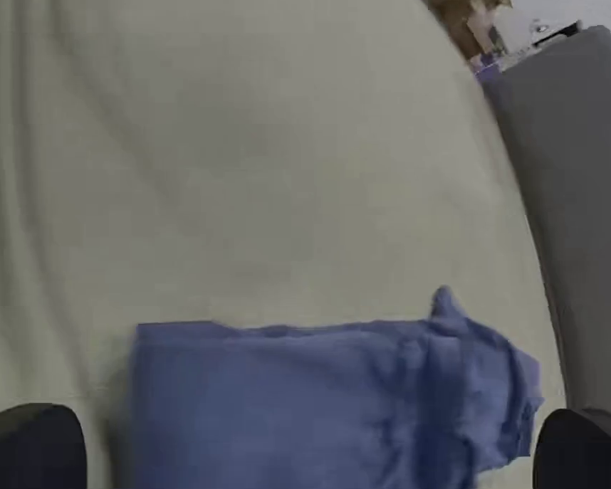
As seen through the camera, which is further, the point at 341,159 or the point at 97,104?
the point at 341,159

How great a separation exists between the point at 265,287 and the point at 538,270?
0.933 m

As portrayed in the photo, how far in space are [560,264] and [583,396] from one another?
0.346 meters

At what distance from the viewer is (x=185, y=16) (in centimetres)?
22.2

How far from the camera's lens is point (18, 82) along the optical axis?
13.0cm

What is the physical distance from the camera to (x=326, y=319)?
23.3cm

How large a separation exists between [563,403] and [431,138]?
716mm

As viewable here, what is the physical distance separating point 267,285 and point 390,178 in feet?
0.685

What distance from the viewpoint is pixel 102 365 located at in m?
0.130

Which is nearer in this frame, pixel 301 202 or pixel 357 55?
pixel 301 202

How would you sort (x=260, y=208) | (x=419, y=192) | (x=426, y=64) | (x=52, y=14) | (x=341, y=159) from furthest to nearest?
1. (x=426, y=64)
2. (x=419, y=192)
3. (x=341, y=159)
4. (x=260, y=208)
5. (x=52, y=14)

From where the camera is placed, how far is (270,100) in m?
0.264

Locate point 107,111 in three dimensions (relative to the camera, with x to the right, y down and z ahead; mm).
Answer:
(-90, -59, 162)

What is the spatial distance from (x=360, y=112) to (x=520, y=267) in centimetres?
54.4

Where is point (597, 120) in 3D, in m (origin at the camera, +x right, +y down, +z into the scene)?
(0.853, -0.350, 0.946)

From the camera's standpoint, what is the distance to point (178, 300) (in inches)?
6.45

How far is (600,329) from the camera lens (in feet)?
2.596

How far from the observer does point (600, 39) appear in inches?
38.78

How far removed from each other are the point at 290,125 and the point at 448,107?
528 mm

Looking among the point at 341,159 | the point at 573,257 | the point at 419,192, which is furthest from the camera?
the point at 573,257

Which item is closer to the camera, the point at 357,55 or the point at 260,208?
the point at 260,208

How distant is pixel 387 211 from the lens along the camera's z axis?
34.3 centimetres

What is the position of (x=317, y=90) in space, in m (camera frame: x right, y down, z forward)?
(0.010, -0.128, 0.320)
